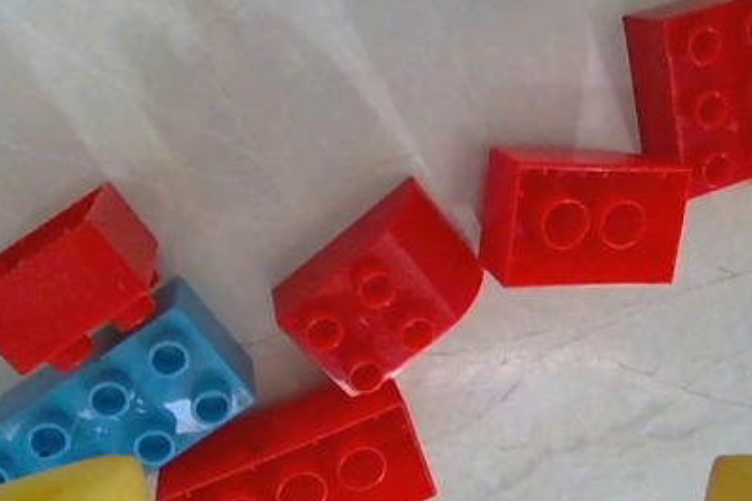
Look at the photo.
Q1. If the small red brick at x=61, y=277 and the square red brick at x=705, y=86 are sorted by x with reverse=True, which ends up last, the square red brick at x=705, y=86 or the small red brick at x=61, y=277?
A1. The small red brick

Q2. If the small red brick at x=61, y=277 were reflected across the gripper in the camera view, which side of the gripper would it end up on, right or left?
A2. Right

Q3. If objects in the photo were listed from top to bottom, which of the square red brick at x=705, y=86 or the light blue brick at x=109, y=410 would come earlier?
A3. The square red brick

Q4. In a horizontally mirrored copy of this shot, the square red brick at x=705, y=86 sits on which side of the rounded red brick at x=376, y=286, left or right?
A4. Left

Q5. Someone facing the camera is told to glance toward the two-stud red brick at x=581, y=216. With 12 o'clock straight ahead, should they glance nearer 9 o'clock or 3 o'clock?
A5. 9 o'clock

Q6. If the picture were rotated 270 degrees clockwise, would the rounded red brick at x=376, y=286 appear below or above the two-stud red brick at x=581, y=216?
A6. Below

